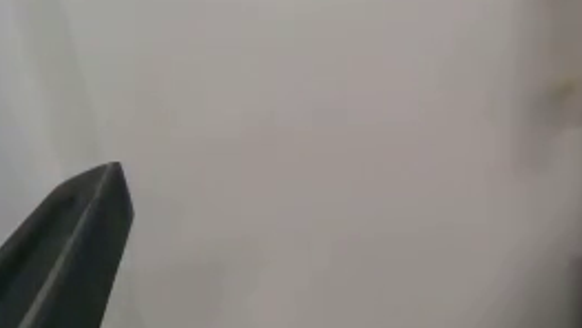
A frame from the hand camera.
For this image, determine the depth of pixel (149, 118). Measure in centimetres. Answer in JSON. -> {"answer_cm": 46.5}
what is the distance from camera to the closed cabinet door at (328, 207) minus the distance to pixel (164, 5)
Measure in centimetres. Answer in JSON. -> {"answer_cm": 8.2}
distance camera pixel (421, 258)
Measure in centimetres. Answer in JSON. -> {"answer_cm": 55.6}
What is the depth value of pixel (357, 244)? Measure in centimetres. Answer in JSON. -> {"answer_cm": 53.9}
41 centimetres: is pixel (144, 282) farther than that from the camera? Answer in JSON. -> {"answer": true}
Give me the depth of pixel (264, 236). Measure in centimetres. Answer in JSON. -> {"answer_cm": 52.0}
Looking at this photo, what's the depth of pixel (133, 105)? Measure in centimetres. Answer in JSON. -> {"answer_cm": 45.9}
